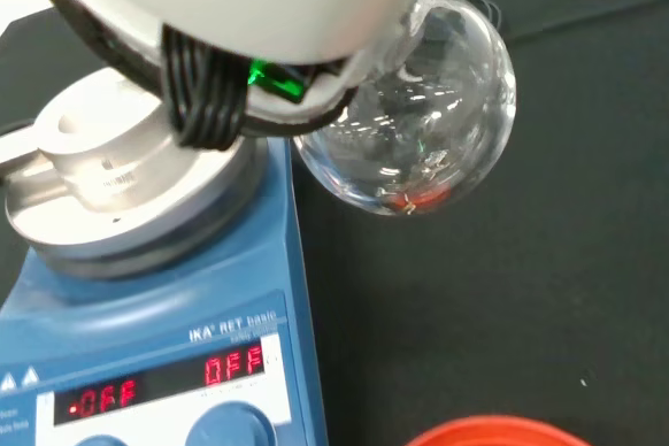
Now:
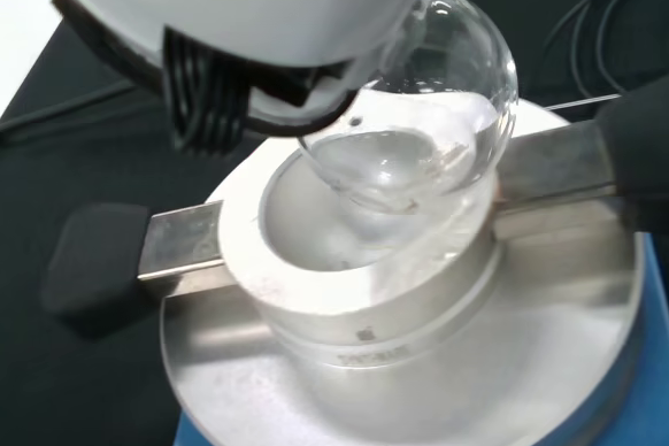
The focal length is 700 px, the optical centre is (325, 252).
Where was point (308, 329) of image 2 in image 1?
[78, 166]
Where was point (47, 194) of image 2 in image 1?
out of view
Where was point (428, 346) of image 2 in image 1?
[144, 173]
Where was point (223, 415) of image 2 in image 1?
[38, 225]
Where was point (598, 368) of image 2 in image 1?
[220, 166]
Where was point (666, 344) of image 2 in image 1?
[280, 178]
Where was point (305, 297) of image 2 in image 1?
[74, 146]
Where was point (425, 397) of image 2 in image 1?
[142, 194]
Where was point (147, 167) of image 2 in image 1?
hidden
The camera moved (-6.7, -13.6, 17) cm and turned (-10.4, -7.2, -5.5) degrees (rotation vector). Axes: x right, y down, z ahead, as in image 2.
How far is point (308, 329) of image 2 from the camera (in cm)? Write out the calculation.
In image 1: (78, 166)
Lens distortion: small
Corrected for the turn = (78, 166) rotated by (10.4, 7.2, 5.5) degrees = (181, 18)
Parallax in y = 18 - 329 = -311 px
Pixels from centre = 18 - 252 = -234 px
Depth = (focal length × move down - pixels from centre × move ahead) / parallax = (700 × (-13.6) - (-234) × 17) / (-311) = (-9520 - (-3978)) / (-311) = -5542 / (-311) = 17.8 cm
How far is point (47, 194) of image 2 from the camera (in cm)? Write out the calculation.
In image 1: out of view, so can't triangulate
Depth ≈ 44.3 cm
